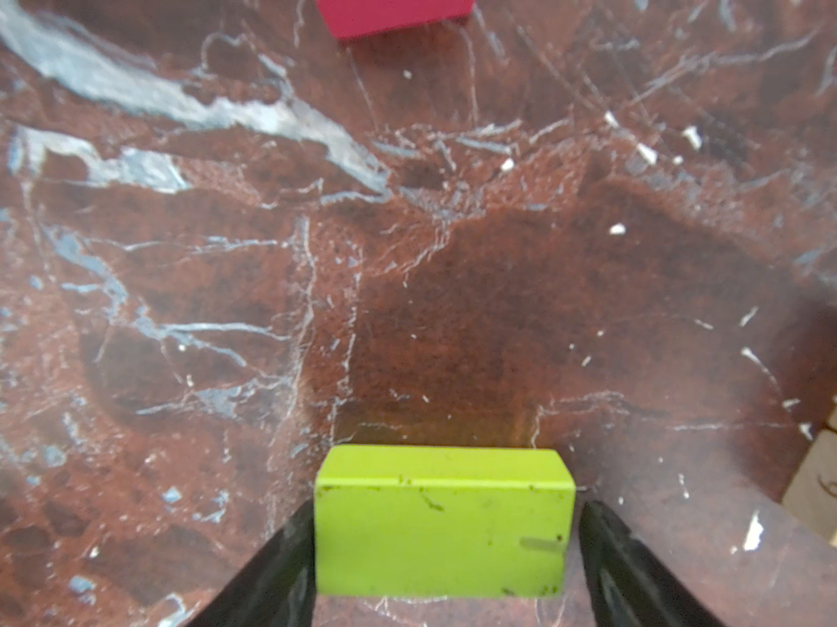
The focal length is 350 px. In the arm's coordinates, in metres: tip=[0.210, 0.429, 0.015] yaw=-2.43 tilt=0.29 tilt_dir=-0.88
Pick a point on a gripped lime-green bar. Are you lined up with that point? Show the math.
Gripped lime-green bar: pixel (436, 521)
Spot straight below the gripper: (445, 518)
Error right in the picture ≈ -0.002 m
Error up in the picture ≈ 0.008 m
Picture right, in the arm's axes = (cos(yaw), sin(yaw)) = (cos(-2.43), sin(-2.43)) = (-0.757, -0.653)
Picture up, in the arm's axes = (-sin(yaw), cos(yaw)) = (0.653, -0.757)
Move = error right * picture right + error up * picture up = -0.002 * (-0.757, -0.653) + 0.008 * (0.653, -0.757) = (0.007, -0.005) m
New position = tip + move = (0.210, 0.429) + (0.007, -0.005) = (0.217, 0.424) m
Distance to move = sqrt(0.007^2 + (-0.005)^2) = 0.009 m
Lined up (within 0.02 m)? 0.009 < 0.02, so yes
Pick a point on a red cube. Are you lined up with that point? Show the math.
Red cube: pixel (352, 22)
Spot straight below the gripper: (445, 518)
Error right in the picture ≈ -0.019 m
Error up in the picture ≈ 0.109 m
Picture right, in the arm's axes = (cos(yaw), sin(yaw)) = (cos(-2.43), sin(-2.43)) = (-0.757, -0.653)
Picture up, in the arm's axes = (-sin(yaw), cos(yaw)) = (0.653, -0.757)
Move = error right * picture right + error up * picture up = -0.019 * (-0.757, -0.653) + 0.109 * (0.653, -0.757) = (0.086, -0.070) m
New position = tip + move = (0.210, 0.429) + (0.086, -0.070) = (0.296, 0.359) m
Distance to move = sqrt(0.086^2 + (-0.070)^2) = 0.111 m
Lined up (within 0.02 m)? 0.111 >= 0.02, so no
